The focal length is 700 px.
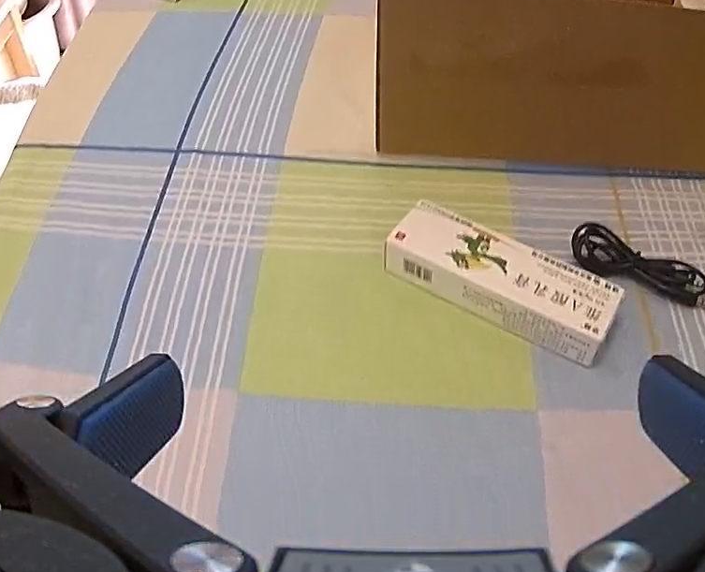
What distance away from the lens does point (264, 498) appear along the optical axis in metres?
0.307

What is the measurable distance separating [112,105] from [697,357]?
0.422 metres

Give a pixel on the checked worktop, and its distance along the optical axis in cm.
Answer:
(388, 355), 35.6 cm

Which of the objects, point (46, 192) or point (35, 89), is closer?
point (46, 192)

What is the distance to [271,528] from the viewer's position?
0.298 metres

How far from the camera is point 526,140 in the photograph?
1.386 feet

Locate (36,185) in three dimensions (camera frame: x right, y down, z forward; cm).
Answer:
(-21.2, -6.1, 43.0)

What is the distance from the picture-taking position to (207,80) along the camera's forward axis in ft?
1.618

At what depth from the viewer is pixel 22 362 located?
13.69 inches

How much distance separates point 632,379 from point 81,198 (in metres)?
0.346

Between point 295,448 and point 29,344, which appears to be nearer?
point 295,448

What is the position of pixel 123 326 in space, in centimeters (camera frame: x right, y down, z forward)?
(-12.5, 2.4, 36.6)

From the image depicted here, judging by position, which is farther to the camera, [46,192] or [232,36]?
[232,36]

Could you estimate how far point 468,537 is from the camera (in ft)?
0.965

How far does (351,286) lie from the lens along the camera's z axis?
0.384 meters

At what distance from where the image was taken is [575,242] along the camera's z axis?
38.1cm

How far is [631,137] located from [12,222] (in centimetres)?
39.9

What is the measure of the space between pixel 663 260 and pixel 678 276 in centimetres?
1.3
